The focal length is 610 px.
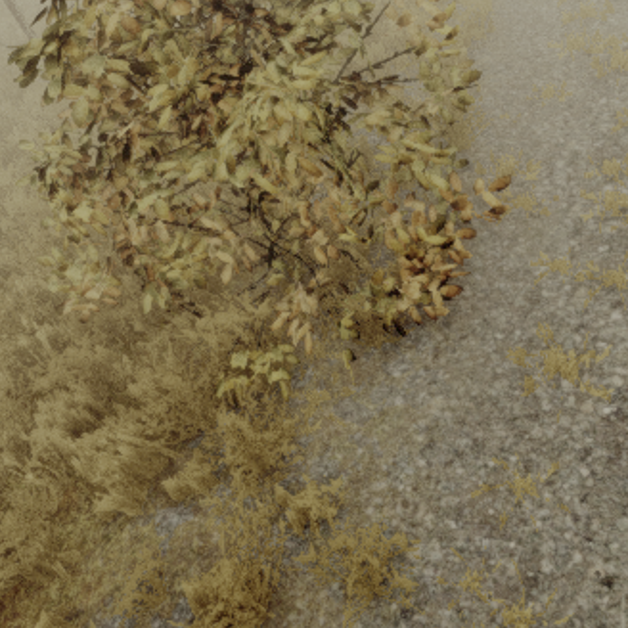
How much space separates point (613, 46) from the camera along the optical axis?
6426 mm

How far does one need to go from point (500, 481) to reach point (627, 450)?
30.9 inches

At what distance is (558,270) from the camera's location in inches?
182

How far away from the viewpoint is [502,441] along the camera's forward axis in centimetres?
386

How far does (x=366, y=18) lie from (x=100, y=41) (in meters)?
1.56

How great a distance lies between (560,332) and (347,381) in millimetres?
1587

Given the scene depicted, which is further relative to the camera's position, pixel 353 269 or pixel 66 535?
pixel 353 269

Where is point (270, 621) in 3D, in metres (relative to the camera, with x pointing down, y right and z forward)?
(1.67, -0.20, 3.65)

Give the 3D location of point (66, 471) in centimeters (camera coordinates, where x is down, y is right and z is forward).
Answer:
(114, -178, 507)

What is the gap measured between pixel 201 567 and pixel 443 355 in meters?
2.04

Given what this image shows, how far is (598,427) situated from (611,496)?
45 cm

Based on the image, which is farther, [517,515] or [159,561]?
[159,561]

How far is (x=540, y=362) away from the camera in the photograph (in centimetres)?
413

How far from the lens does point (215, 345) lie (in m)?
4.52

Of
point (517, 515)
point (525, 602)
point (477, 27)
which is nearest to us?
point (525, 602)

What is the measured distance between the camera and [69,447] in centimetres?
484

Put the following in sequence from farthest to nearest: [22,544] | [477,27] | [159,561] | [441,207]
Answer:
[477,27] > [441,207] > [22,544] > [159,561]

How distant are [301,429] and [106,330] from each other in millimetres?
2318

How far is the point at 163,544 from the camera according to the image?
4.22 metres

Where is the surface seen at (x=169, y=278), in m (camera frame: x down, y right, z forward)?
(-0.30, -1.06, 4.94)

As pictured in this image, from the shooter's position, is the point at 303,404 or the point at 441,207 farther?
the point at 441,207

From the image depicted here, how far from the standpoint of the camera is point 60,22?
3202mm

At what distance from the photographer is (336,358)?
186 inches
